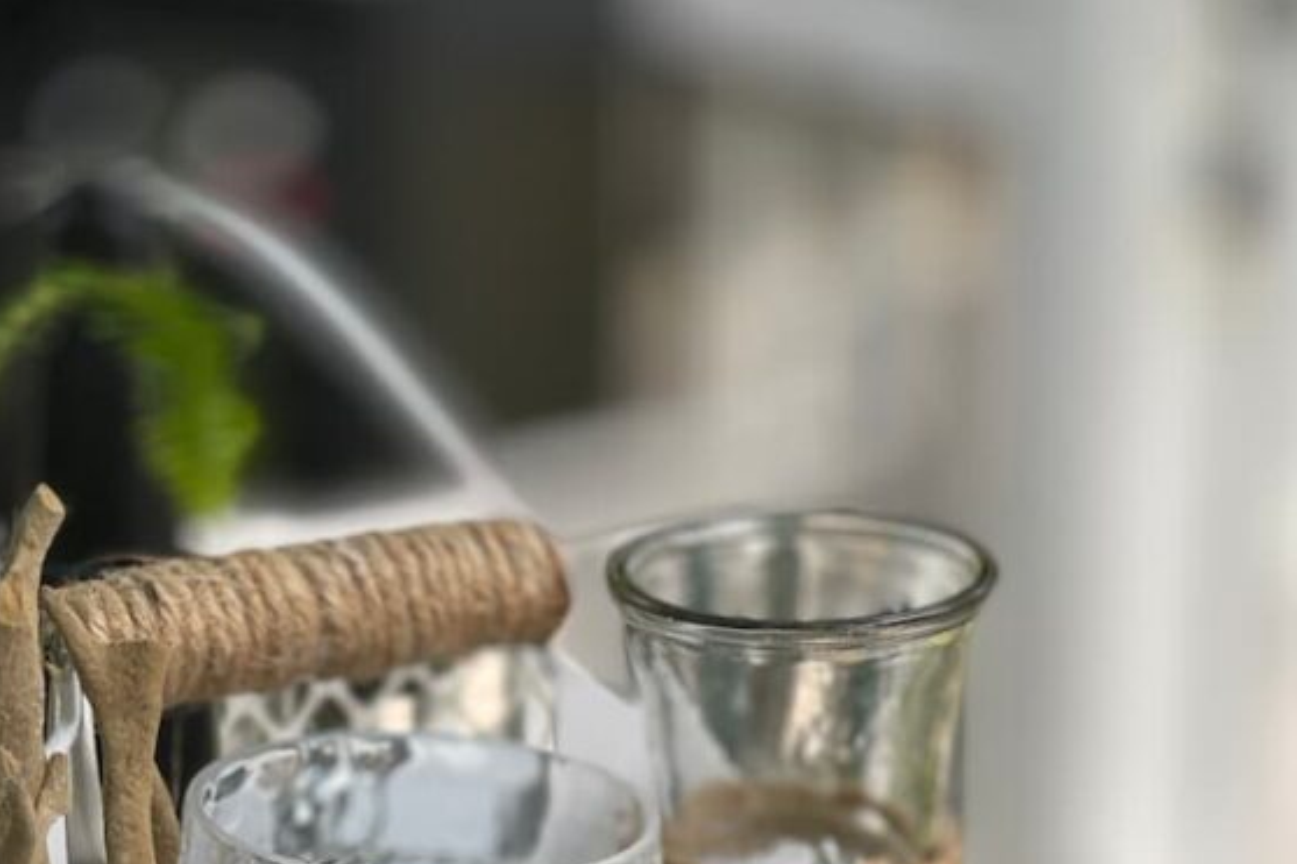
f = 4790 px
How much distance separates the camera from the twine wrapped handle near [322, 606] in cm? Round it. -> 86
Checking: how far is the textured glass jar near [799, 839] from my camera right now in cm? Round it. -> 90
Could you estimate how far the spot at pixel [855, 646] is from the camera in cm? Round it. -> 86
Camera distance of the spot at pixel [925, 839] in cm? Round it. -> 89
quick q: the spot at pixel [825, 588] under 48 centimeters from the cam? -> no
